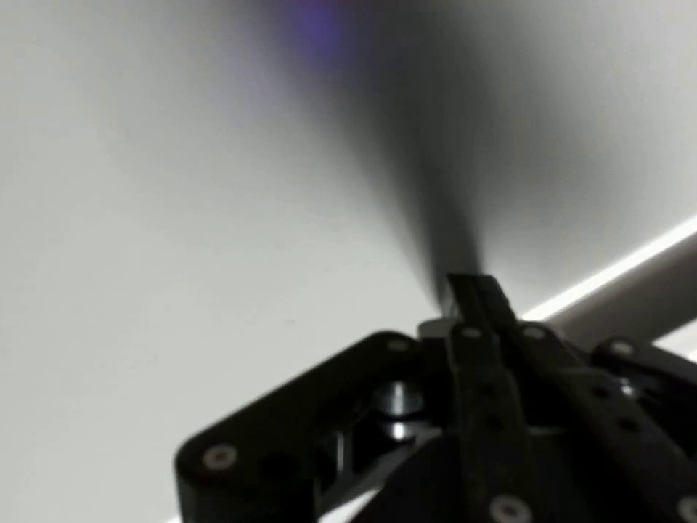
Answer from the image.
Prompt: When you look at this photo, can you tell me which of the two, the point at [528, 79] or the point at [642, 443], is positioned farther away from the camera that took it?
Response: The point at [528, 79]

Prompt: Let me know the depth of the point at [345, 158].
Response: 19.8 cm

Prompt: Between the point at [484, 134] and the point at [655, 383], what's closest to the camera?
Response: The point at [655, 383]

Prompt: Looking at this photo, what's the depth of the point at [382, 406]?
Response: 12.0 cm

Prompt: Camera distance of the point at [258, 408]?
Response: 9.8 cm

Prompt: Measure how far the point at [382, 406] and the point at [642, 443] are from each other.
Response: 5.4 cm

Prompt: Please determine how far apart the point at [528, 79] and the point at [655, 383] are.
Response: 11.0 cm

